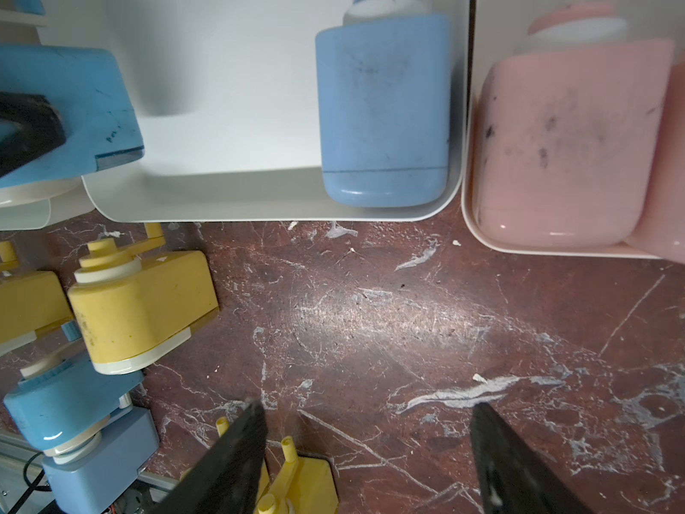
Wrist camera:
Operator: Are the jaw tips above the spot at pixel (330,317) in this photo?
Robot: No.
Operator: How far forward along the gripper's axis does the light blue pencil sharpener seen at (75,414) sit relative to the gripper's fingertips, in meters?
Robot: 0.110 meters more.
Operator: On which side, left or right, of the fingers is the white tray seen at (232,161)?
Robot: The answer is left.
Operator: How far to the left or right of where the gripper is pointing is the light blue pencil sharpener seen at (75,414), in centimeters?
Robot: 26.9 centimeters to the left or so.
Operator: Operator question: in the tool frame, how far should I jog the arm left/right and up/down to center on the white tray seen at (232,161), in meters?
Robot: Move the gripper 0.105 meters to the left and 0.047 meters up.
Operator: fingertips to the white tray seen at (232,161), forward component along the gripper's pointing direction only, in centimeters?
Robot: That'd be 16.4 centimeters.
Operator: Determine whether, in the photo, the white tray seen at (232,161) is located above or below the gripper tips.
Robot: The white tray seen at (232,161) appears above the gripper tips in the photo.
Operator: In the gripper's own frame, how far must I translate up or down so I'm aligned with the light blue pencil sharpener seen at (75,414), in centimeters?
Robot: Move 15.4 centimeters down.
